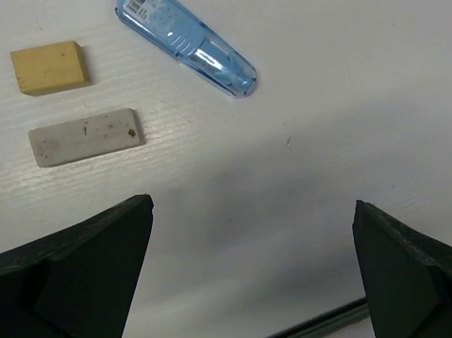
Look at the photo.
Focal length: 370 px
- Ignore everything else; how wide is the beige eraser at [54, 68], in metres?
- 0.024 metres
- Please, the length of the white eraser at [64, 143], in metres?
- 0.055 metres
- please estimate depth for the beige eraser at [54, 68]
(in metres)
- 0.190 metres
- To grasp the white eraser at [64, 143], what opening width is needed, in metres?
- 0.020 metres
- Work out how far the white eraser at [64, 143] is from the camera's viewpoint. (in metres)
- 0.193 metres
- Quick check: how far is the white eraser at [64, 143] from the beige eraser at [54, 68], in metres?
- 0.039 metres
